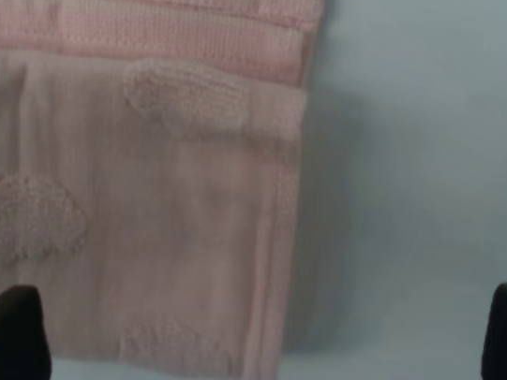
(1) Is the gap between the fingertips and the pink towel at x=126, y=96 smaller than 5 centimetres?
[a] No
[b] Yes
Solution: [a]
